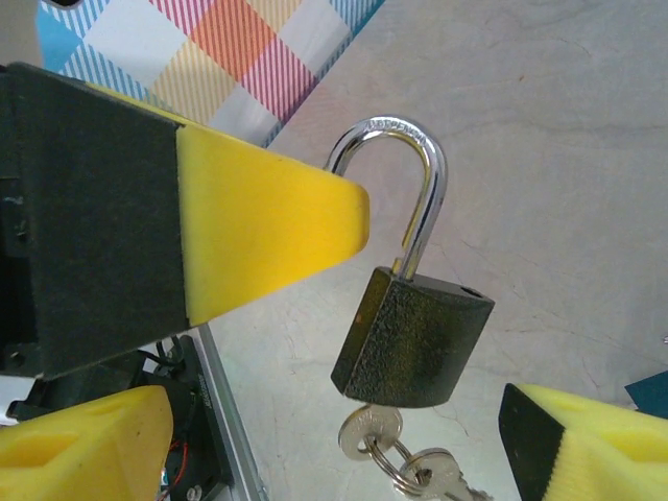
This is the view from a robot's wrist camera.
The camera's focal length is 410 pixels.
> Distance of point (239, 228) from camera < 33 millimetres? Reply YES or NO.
NO
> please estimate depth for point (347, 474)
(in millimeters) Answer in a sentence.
Point (347, 474) sits 282 millimetres from the camera.
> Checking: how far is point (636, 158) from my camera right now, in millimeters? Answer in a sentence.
The distance between the lens and point (636, 158) is 253 millimetres.
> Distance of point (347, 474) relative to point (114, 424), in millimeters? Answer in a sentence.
In the real scene, point (114, 424) and point (347, 474) are separated by 248 millimetres, point to point.
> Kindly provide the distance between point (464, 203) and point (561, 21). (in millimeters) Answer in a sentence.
distance from point (464, 203) to point (561, 21) is roughly 182 millimetres
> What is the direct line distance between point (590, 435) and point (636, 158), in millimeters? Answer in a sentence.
Point (590, 435) and point (636, 158) sit about 254 millimetres from each other.
